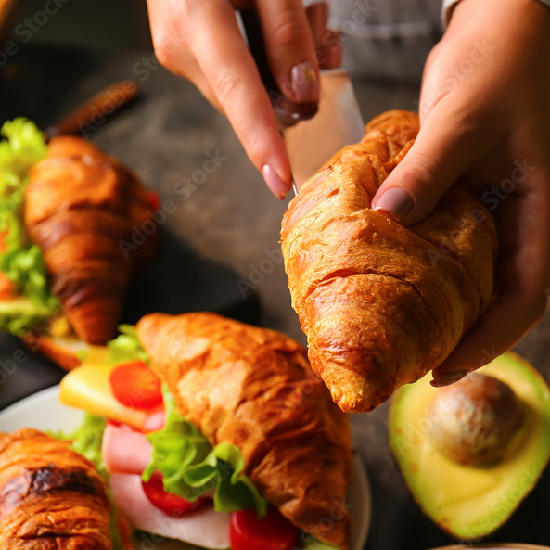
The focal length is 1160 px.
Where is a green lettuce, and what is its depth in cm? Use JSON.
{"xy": [10, 225], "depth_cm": 66.4}
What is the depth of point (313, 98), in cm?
49.9
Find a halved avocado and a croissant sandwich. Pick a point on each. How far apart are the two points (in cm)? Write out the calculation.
Halved avocado: at (478, 451), depth ≈ 53.4 cm
Croissant sandwich: at (382, 270), depth ≈ 40.2 cm
Gap across the image ≈ 9.8 cm
Depth gap = 53.4 - 40.2 = 13.2 cm
Total distance = √(gap across the image² + depth gap²) = √(9.8² + 13.2²) = 16.4 cm
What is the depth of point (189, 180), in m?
0.776
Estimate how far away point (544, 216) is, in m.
0.467
